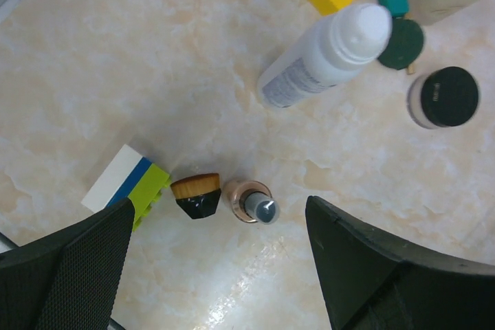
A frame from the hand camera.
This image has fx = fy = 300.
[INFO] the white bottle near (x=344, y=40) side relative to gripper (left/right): right
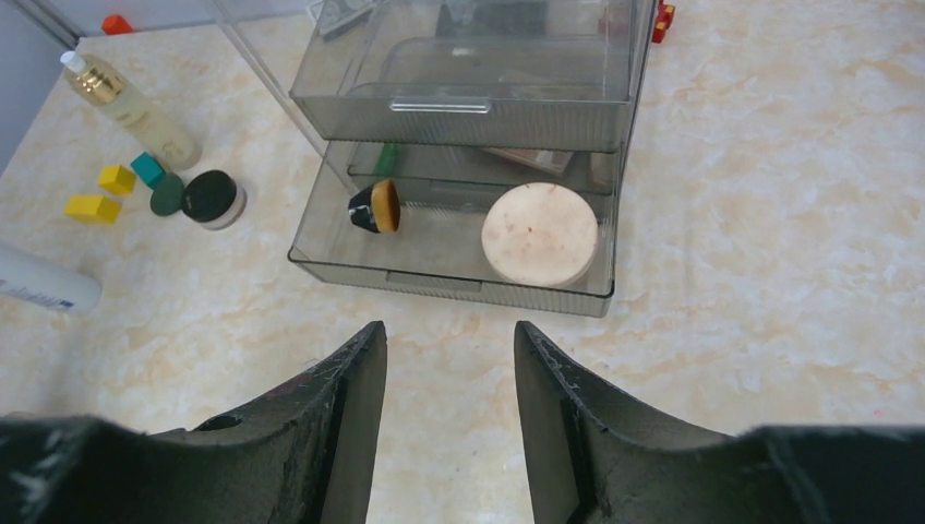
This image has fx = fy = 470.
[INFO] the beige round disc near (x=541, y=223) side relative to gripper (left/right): right
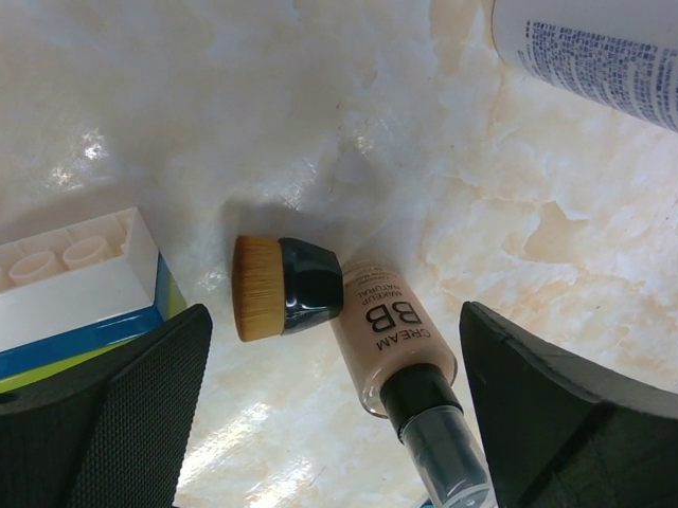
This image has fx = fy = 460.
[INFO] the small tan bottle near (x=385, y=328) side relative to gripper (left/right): right
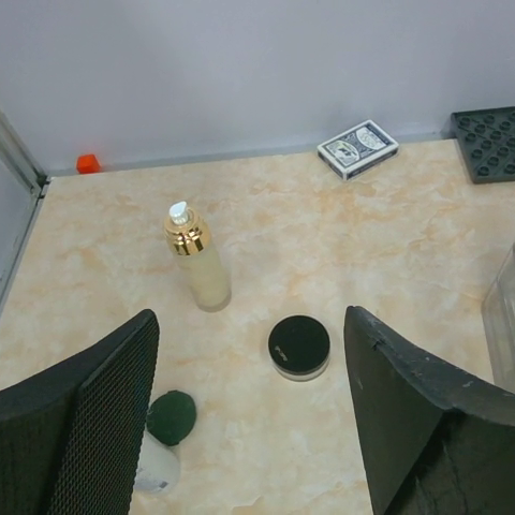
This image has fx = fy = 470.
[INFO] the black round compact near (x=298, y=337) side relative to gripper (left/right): right
